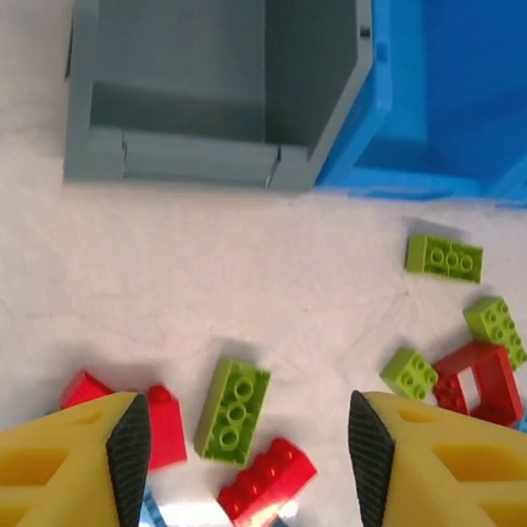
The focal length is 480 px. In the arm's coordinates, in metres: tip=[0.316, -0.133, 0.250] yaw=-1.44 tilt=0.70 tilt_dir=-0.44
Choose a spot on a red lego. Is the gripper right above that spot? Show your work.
Red lego: at (281, 471)
Going straight down, the gripper lands at: (96, 331)
Offset right in the image ≈ 0.115 m
Offset up in the image ≈ -0.094 m
Image right, in the arm's axes = (cos(yaw), sin(yaw)) = (cos(-1.44), sin(-1.44)) = (0.130, -0.991)
Image up, in the arm's axes = (-sin(yaw), cos(yaw)) = (0.991, 0.130)
Move = offset right * image right + offset up * image up = 0.115 * (0.130, -0.991) + (-0.094) * (0.991, 0.130) = (-0.078, -0.126) m
Goal = tip + move = (0.316, -0.133) + (-0.078, -0.126) = (0.238, -0.259) m
Distance to move = sqrt((-0.078)^2 + (-0.126)^2) = 0.148 m
Lined up (within 0.02 m)? 0.148 >= 0.02, so no
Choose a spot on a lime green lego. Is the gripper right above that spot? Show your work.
Lime green lego: at (237, 392)
Going straight down, the gripper lands at: (96, 331)
Offset right in the image ≈ 0.089 m
Offset up in the image ≈ -0.043 m
Image right, in the arm's axes = (cos(yaw), sin(yaw)) = (cos(-1.44), sin(-1.44)) = (0.130, -0.991)
Image up, in the arm's axes = (-sin(yaw), cos(yaw)) = (0.991, 0.130)
Move = offset right * image right + offset up * image up = 0.089 * (0.130, -0.991) + (-0.043) * (0.991, 0.130) = (-0.031, -0.094) m
Goal = tip + move = (0.316, -0.133) + (-0.031, -0.094) = (0.285, -0.227) m
Distance to move = sqrt((-0.031)^2 + (-0.094)^2) = 0.099 m
Lined up (within 0.02 m)? 0.099 >= 0.02, so no
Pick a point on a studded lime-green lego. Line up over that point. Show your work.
Studded lime-green lego: at (432, 255)
Going straight down, the gripper lands at: (96, 331)
Offset right in the image ≈ 0.253 m
Offset up in the image ≈ 0.051 m
Image right, in the arm's axes = (cos(yaw), sin(yaw)) = (cos(-1.44), sin(-1.44)) = (0.130, -0.991)
Image up, in the arm's axes = (-sin(yaw), cos(yaw)) = (0.991, 0.130)
Move = offset right * image right + offset up * image up = 0.253 * (0.130, -0.991) + 0.051 * (0.991, 0.130) = (0.083, -0.244) m
Goal = tip + move = (0.316, -0.133) + (0.083, -0.244) = (0.399, -0.377) m
Distance to move = sqrt(0.083^2 + (-0.244)^2) = 0.258 m
Lined up before moving (within 0.02 m)? 0.258 >= 0.02, so no
